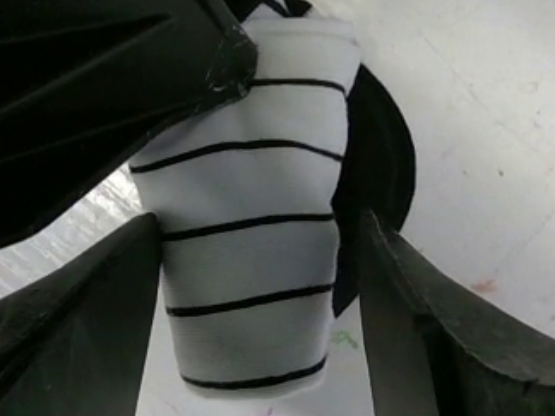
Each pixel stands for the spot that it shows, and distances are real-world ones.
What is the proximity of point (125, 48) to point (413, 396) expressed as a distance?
0.231 ft

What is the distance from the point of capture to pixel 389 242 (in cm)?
12.5

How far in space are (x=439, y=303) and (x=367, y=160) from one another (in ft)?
0.273

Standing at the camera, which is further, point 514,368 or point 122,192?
point 122,192

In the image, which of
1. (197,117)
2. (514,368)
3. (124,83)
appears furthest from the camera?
(197,117)

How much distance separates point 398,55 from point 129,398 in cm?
10.3

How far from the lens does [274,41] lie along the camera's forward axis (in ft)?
0.490

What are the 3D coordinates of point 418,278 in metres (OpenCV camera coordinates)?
(0.022, 0.011, 0.106)

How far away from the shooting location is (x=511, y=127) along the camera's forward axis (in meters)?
0.171

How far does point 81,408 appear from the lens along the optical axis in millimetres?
96

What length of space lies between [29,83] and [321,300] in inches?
3.30

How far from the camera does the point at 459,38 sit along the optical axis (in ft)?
0.550

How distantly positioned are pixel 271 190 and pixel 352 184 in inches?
1.40

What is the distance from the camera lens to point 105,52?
0.353ft

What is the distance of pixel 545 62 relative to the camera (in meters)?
0.167

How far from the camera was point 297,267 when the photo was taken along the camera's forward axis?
14.9cm

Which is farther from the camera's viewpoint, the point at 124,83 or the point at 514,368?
the point at 124,83

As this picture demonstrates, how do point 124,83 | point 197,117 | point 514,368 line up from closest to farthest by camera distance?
point 514,368 < point 124,83 < point 197,117

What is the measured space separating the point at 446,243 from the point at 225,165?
0.217ft

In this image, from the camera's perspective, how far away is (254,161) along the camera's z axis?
0.146 metres

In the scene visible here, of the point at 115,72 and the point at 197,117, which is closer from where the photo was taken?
the point at 115,72

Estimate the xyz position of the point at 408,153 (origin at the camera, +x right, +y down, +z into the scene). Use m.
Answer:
(0.034, -0.014, 0.174)

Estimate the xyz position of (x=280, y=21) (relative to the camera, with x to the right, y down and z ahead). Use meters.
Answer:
(0.001, -0.042, 0.150)
